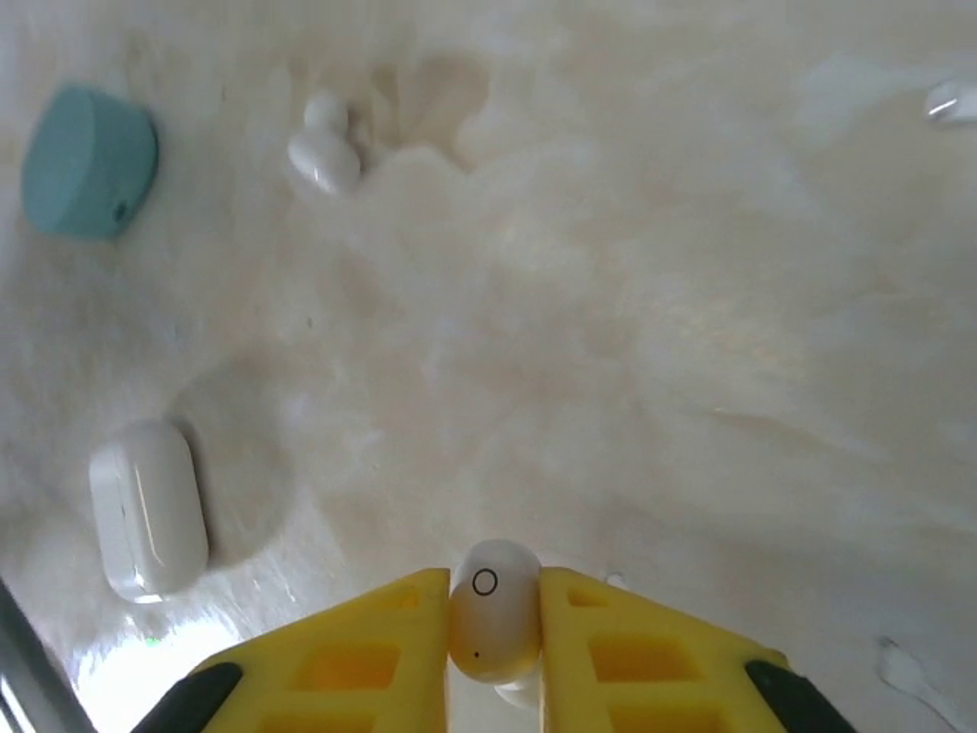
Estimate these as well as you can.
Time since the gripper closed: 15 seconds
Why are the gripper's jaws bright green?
The gripper's jaws are actually yellow, not green.
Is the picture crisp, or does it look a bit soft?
A bit soft and blurry
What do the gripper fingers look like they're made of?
Plastic, by the look of it
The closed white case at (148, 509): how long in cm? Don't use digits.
six centimetres
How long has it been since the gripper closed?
It has been 15 seconds since the gripper closed.
